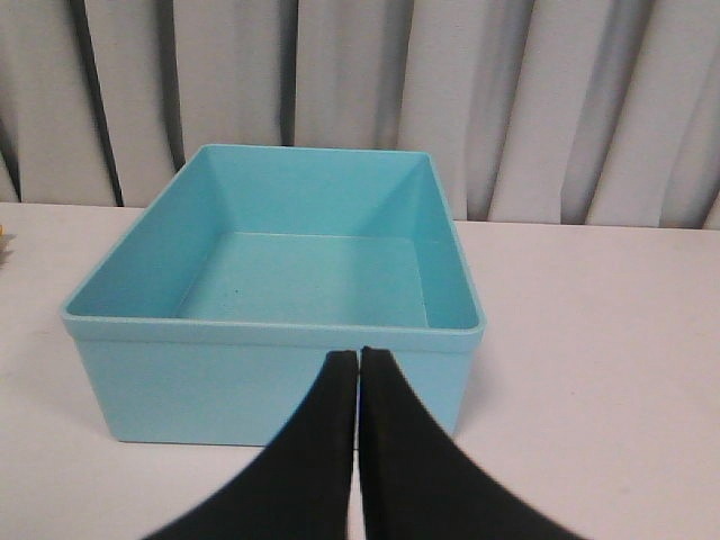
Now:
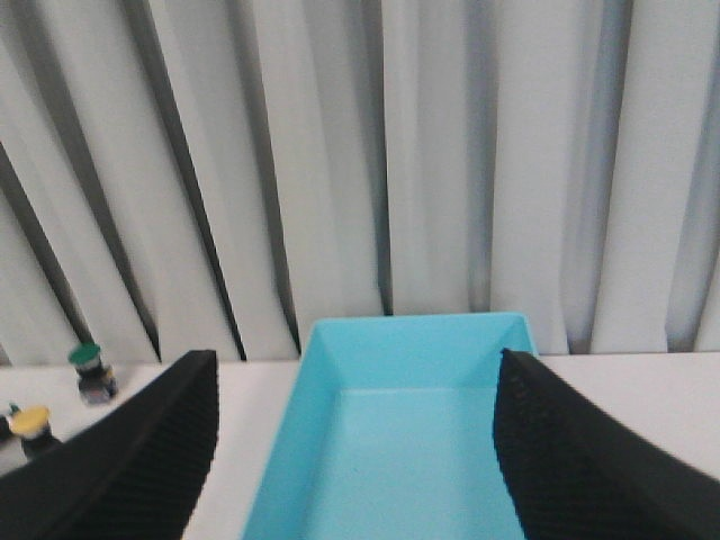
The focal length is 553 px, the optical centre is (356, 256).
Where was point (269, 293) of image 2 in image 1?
[154, 117]
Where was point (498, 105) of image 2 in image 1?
out of view
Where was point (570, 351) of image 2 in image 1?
[469, 218]
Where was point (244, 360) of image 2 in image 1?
[121, 206]
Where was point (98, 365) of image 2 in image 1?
out of view
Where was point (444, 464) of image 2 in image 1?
[332, 292]
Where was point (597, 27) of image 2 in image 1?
out of view
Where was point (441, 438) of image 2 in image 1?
[332, 273]
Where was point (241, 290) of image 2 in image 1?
[121, 110]
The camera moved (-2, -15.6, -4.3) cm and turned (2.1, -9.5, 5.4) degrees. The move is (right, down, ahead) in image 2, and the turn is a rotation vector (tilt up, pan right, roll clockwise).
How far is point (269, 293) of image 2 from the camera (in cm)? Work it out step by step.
In image 1: (154, 117)
Lens distortion: small
Without the rotation = (154, 117) rotated by (-2.1, 9.5, -5.4) degrees = (243, 159)
Shift in y = 159 − 293 = -134 px
Pixels from centre = 159 − 256 = -97 px
Depth = (focal length × move down − pixels from centre × move ahead) ÷ shift = (553 × (-15.6) − (-97) × (-4.3)) ÷ (-134) = (-8626.8 − 417.1) ÷ (-134) = -9043.9 ÷ (-134) = 67.5 cm
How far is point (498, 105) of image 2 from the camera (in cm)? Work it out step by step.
In image 1: out of view, so can't triangulate
Estimated depth ≈ 54.2 cm
